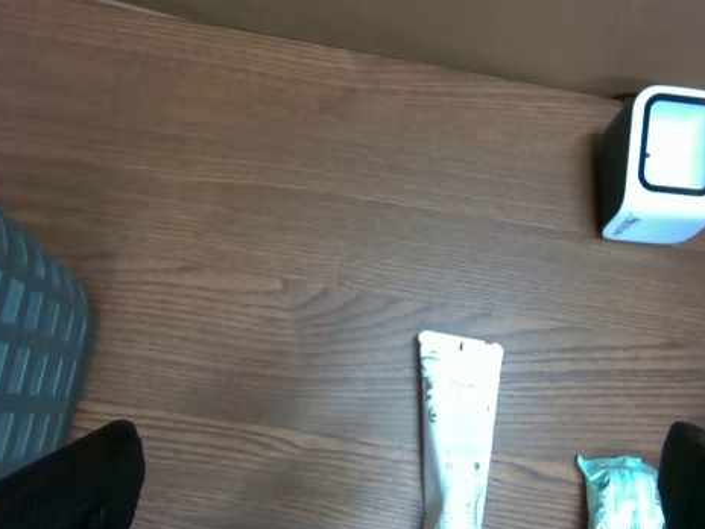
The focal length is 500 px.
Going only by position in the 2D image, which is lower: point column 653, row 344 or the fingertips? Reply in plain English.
The fingertips are lower in the 2D image.
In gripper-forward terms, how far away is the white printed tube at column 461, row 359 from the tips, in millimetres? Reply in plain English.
The axial distance from the jaws to the white printed tube at column 461, row 359 is 275 mm.
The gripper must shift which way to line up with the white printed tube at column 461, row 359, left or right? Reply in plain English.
To reach the white printed tube at column 461, row 359, the hand has to go right.
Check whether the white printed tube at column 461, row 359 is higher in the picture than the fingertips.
Yes.
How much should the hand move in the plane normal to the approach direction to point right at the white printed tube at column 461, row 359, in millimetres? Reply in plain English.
The alignment correction needed for the white printed tube at column 461, row 359 in the gripper frame is 56 mm to the right and 177 mm down.
